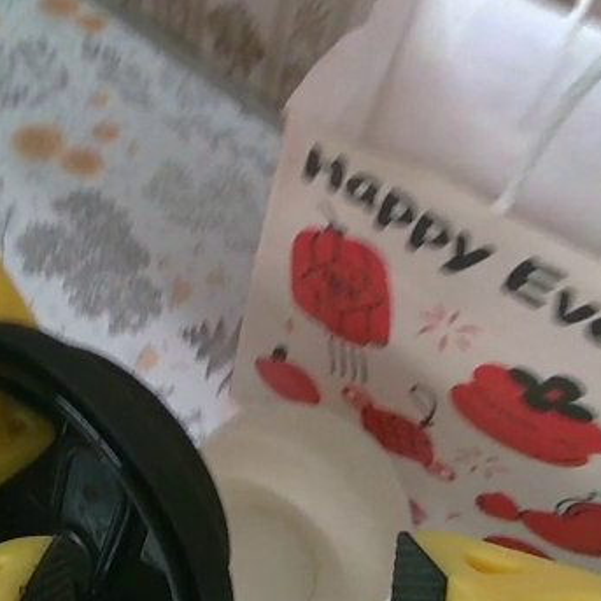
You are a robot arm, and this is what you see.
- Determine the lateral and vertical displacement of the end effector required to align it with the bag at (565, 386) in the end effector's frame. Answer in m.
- right: 0.115 meters and down: 0.051 meters
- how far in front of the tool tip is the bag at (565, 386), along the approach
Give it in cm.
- 12.7 centimeters
